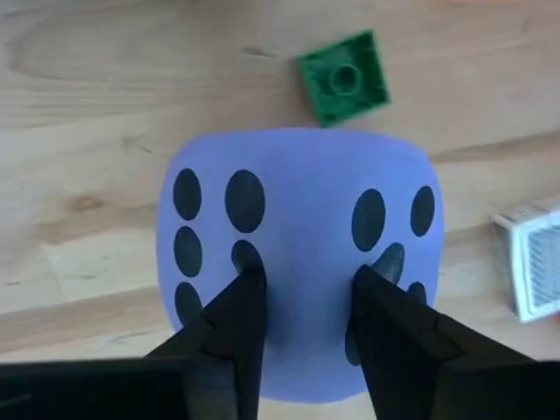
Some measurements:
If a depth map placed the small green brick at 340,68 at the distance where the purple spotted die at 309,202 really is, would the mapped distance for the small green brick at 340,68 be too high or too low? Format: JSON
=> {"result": "too low"}
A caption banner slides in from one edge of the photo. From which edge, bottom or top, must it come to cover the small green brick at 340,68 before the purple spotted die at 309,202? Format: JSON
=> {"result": "top"}
